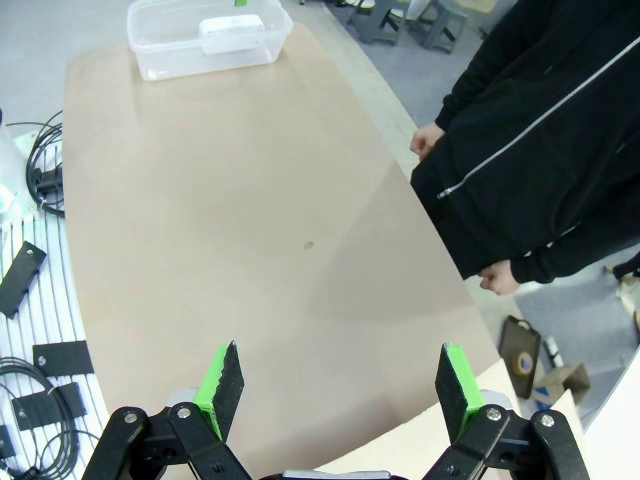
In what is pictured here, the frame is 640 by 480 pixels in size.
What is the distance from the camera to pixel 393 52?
7.870 feet

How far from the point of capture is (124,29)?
1847mm

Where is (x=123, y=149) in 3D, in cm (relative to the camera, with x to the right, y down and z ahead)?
(-33.5, -17.0, 54.2)

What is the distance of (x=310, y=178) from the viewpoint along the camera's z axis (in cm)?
61.0

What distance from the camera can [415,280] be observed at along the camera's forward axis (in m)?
0.582

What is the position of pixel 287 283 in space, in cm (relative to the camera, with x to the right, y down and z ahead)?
(-4.6, 5.0, 52.4)

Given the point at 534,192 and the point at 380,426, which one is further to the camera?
the point at 534,192

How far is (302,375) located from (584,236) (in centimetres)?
54.5

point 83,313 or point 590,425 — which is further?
point 590,425

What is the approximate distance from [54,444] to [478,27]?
4.508m

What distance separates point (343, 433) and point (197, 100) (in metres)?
0.619

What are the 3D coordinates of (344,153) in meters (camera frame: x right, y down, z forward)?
(0.046, -0.177, 0.653)

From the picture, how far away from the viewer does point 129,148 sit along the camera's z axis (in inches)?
21.51

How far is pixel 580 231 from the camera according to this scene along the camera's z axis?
1.789 feet

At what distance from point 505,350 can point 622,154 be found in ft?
4.463

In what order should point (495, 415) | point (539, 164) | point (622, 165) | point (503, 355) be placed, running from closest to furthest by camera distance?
point (495, 415) → point (622, 165) → point (539, 164) → point (503, 355)

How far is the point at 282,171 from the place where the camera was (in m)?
0.602

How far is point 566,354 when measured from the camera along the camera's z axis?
168.3 centimetres

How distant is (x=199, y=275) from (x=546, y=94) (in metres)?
0.617

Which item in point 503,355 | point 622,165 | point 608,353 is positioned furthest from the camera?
point 608,353

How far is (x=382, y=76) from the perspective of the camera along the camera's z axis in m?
2.198

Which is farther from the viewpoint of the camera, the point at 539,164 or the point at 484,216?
the point at 484,216

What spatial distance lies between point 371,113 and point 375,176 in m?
1.496
